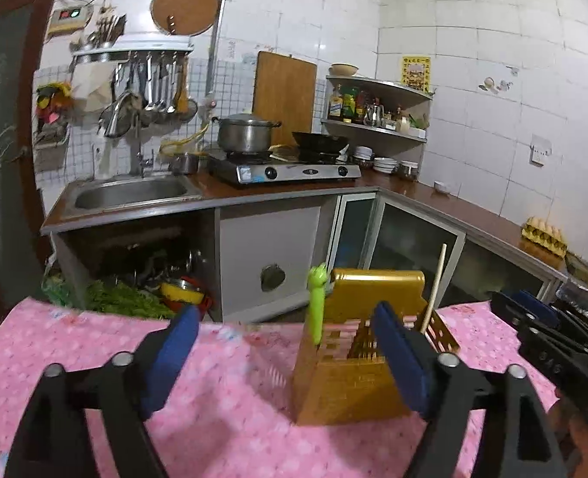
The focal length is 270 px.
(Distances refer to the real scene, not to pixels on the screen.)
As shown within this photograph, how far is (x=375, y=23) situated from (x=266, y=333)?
7.745ft

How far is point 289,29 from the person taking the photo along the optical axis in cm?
126.0

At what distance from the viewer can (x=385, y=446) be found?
0.222 m

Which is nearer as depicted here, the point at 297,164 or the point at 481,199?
the point at 297,164

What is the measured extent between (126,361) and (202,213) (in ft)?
3.114

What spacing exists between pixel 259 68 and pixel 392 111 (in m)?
0.955

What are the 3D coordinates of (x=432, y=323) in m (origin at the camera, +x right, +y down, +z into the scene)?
(0.158, 0.095, 0.264)

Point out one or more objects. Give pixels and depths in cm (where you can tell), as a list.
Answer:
- pink tablecloth (207,446): 20.6 cm
- stove (285,171): 108.0 cm
- green frog-headed utensil (316,303): 24.1 cm
- gold slotted utensil holder (354,377): 20.6 cm
- wooden chopstick (435,286)
- sink (129,191): 88.3 cm

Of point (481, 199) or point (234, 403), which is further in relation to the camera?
point (481, 199)

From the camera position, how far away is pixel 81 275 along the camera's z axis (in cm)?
78.6

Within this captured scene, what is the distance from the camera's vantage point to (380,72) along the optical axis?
5.776ft

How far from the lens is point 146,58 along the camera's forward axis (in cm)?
85.8

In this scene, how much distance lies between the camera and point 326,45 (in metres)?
1.450

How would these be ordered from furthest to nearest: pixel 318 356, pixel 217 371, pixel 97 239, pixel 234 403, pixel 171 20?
pixel 171 20, pixel 97 239, pixel 217 371, pixel 234 403, pixel 318 356

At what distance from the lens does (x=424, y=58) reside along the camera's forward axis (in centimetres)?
142.8

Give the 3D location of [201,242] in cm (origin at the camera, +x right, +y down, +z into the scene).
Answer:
(-37.5, 1.3, 104.7)

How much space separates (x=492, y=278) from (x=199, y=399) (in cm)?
126.7

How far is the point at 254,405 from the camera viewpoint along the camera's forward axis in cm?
26.7
